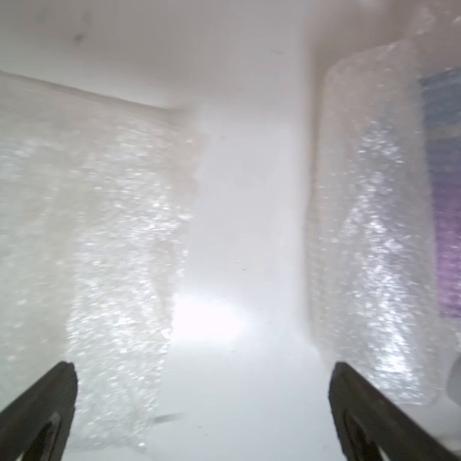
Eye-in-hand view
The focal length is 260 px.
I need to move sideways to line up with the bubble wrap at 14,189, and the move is 139 millimetres to the left.
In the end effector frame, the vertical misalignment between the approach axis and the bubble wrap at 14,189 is 26 millimetres up.
